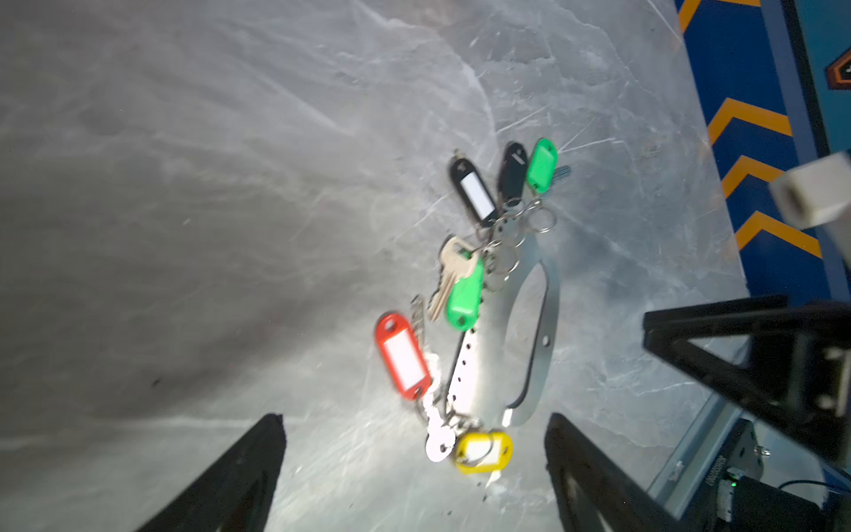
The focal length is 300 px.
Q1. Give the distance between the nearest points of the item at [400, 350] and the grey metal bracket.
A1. 1.9 centimetres

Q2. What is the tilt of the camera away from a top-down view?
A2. 29°

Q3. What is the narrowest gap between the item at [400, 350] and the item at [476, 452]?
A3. 4.0 centimetres

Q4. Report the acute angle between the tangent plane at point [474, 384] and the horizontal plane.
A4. 3°

